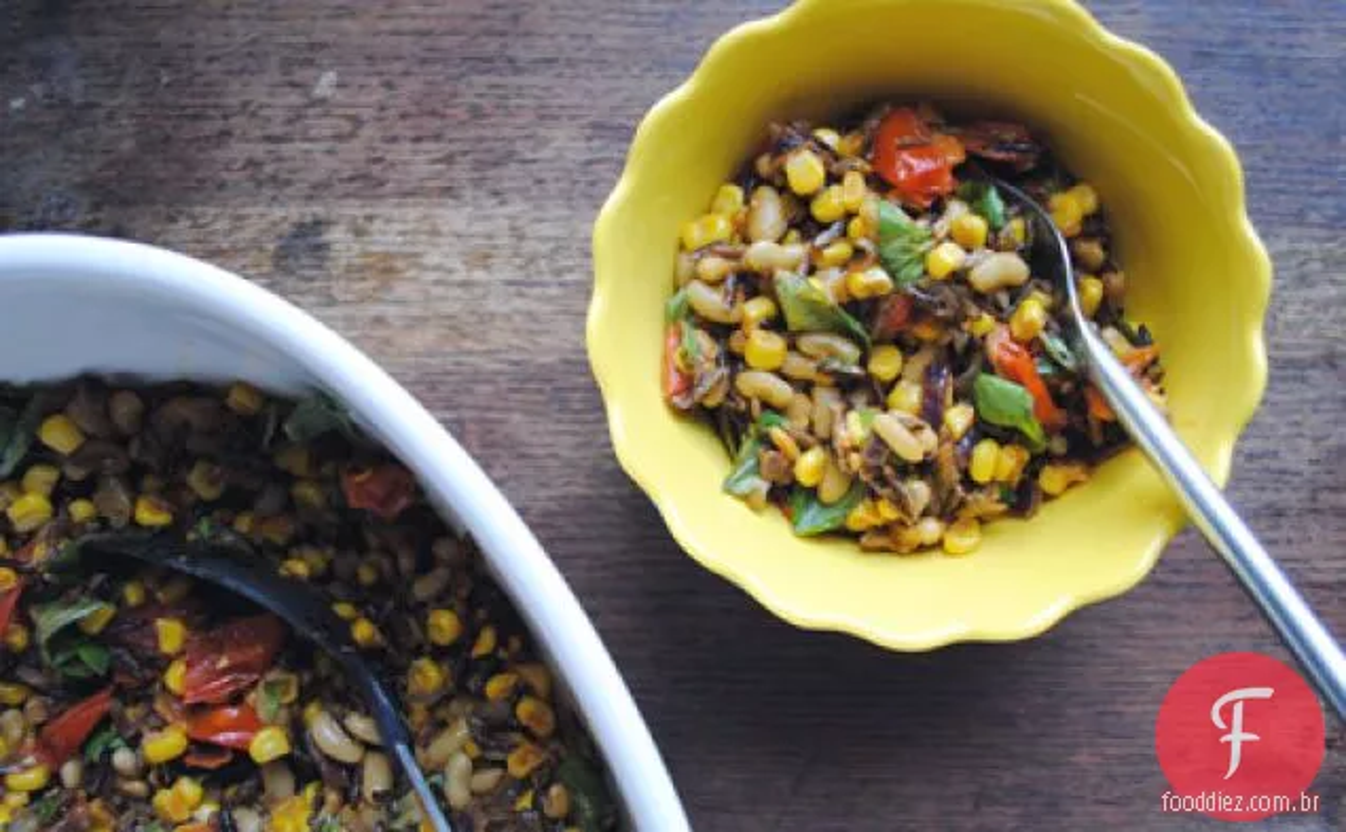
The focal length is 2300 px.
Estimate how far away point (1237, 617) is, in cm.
54.0
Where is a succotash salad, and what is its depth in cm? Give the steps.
Position in the image: (896, 331)
Edges: (684, 242), (1124, 437)
Size in the image = √((1124 - 684)² + (437 - 242)²) = 481 px
True size ≈ 10.5 cm
Distance from the camera = focal length × true size / size in the image = 2300 × 10.5 / 481 = 50.2 cm
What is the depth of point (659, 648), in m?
0.539
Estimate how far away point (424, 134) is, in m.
0.541
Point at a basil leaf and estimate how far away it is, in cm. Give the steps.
Position in the image: (813, 310)
Edges: (775, 284), (868, 344)
Size in the image = √((868 - 775)² + (344 - 284)²) = 111 px
True size ≈ 2.4 cm
Distance from the camera = focal length × true size / size in the image = 2300 × 2.4 / 111 = 49.7 cm
